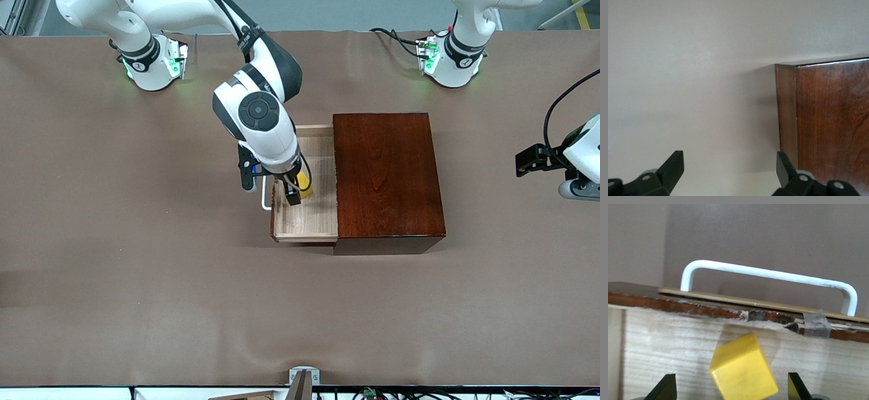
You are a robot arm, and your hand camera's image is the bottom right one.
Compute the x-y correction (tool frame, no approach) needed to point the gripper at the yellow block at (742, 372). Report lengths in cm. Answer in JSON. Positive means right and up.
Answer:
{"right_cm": 0.9, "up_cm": 0.3}
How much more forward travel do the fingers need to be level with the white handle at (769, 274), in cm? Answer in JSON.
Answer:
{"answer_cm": 1.6}
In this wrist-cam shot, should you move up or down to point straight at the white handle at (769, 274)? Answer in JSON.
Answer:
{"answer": "up"}
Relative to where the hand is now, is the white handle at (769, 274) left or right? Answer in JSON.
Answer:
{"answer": "right"}
